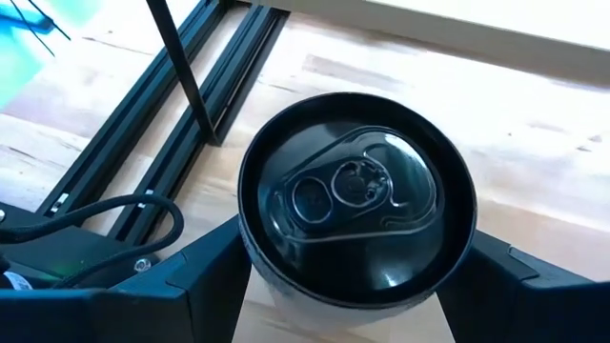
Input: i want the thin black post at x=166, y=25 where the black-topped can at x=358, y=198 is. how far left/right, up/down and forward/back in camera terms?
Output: Right 3.3 in, down 3.2 in and back 3.0 in.
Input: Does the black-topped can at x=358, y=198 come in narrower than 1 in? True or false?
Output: False.
